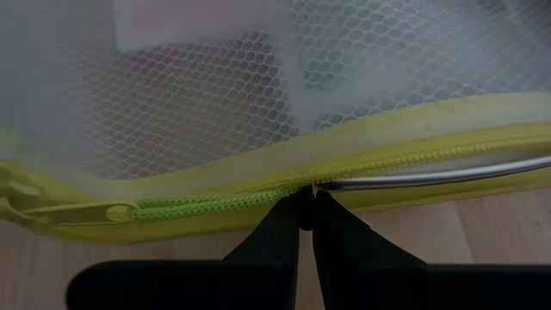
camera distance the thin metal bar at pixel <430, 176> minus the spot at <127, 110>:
-0.038 m.
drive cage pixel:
Not in frame.
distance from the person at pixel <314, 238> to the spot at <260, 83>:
No person in this image.
